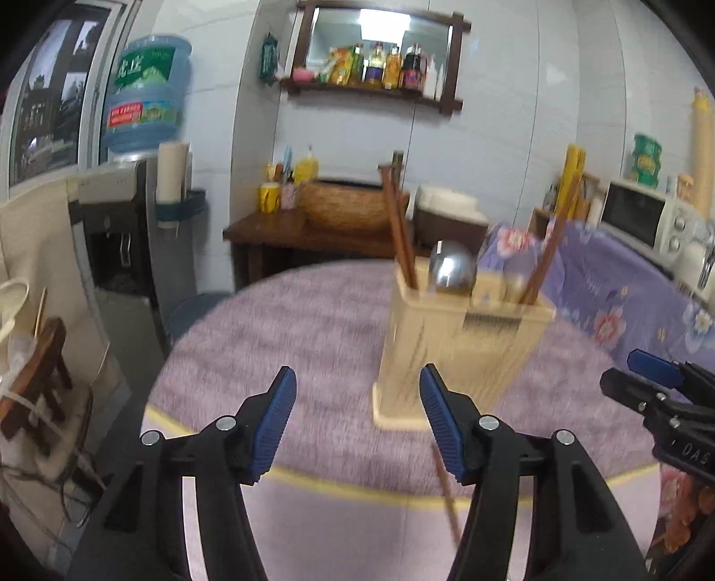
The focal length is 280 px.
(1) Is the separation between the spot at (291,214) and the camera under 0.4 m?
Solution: No
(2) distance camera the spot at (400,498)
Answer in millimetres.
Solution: Its depth is about 191 mm.
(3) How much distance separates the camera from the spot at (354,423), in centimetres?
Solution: Roughly 26.2 cm from the viewpoint.
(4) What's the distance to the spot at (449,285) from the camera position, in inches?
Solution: Estimated at 9.3 in.
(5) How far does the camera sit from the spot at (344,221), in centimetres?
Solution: 79.9 cm, roughly.
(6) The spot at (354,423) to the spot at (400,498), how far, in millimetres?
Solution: Roughly 94 mm.
